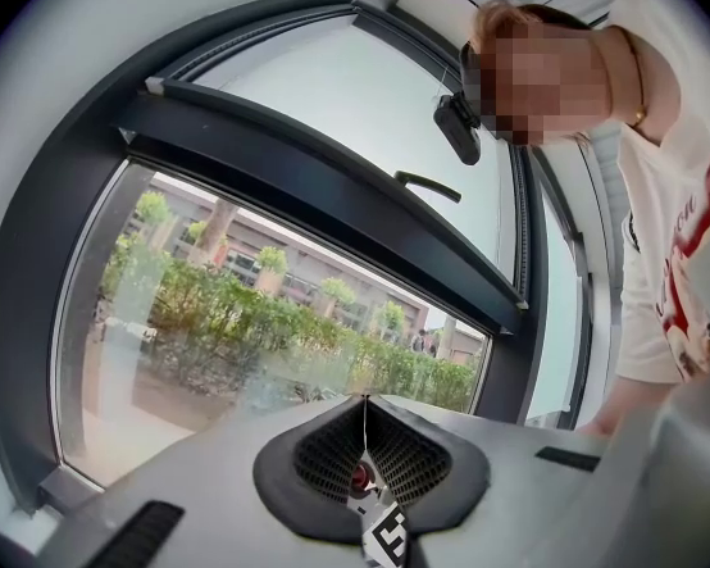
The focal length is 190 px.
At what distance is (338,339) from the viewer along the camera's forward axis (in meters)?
0.32

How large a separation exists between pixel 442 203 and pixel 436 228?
168 millimetres

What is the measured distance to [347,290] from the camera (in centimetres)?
32.8

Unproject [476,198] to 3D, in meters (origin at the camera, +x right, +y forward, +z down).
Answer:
(0.338, 0.470, -0.248)

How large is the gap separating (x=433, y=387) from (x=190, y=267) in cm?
52.6

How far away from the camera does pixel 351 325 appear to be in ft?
1.08

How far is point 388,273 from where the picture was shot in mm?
327

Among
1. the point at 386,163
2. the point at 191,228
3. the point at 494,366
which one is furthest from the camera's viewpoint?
the point at 494,366

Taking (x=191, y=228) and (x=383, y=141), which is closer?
(x=191, y=228)

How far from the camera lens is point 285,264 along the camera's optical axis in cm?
29.7

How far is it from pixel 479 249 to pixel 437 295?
8.93 inches

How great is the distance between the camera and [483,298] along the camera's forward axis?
13.08 inches

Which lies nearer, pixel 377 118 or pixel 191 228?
pixel 191 228

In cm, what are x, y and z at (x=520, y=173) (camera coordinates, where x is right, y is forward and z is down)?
(58.4, 51.0, -40.7)

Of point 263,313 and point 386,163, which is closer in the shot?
point 263,313

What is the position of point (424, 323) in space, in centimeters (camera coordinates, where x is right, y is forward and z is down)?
(14.5, 38.2, 8.2)

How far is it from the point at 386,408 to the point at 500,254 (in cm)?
58.2

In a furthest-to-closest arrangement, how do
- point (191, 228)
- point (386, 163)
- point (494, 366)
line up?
1. point (494, 366)
2. point (386, 163)
3. point (191, 228)

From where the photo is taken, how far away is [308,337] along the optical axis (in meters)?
0.31

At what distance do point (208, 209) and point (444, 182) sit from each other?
1.582ft

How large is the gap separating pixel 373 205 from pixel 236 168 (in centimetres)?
17.2

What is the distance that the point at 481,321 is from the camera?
388 mm

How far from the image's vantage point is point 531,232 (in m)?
0.44
